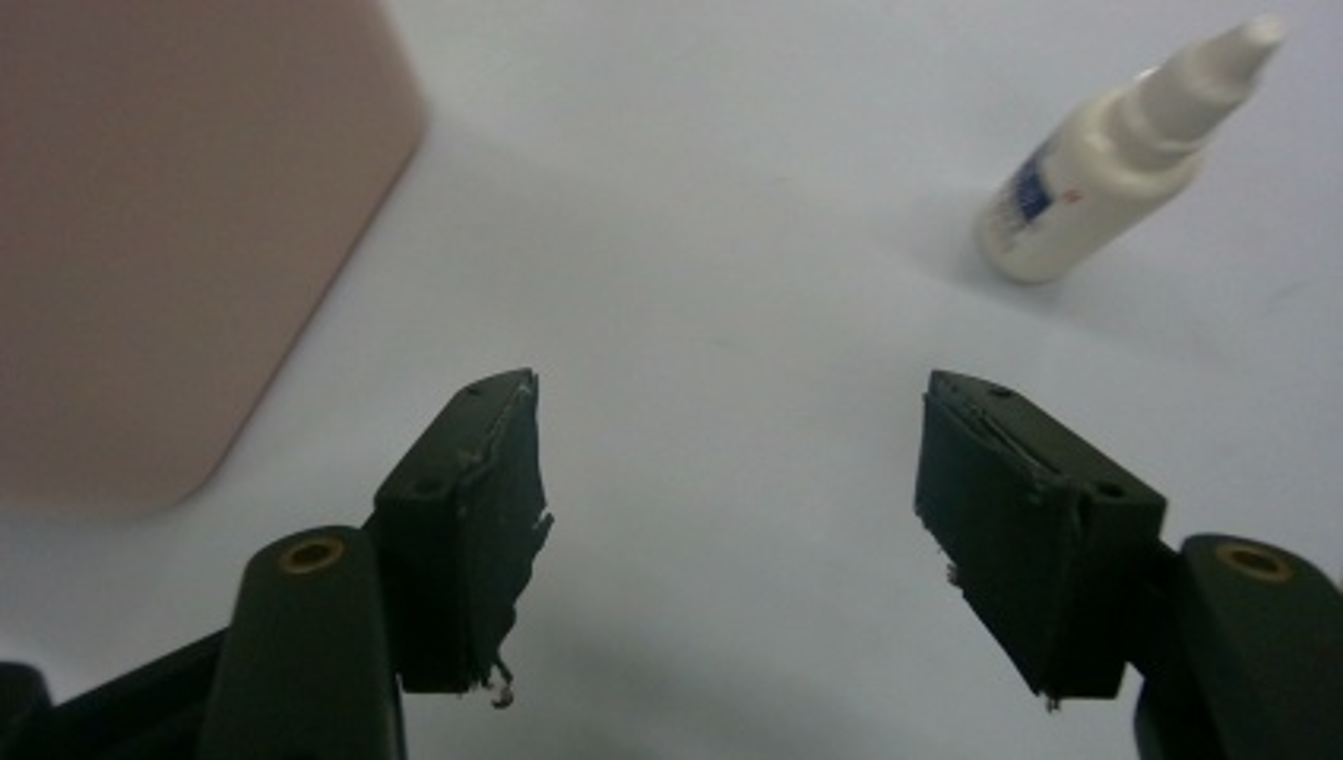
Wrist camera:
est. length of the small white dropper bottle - 81 millimeters
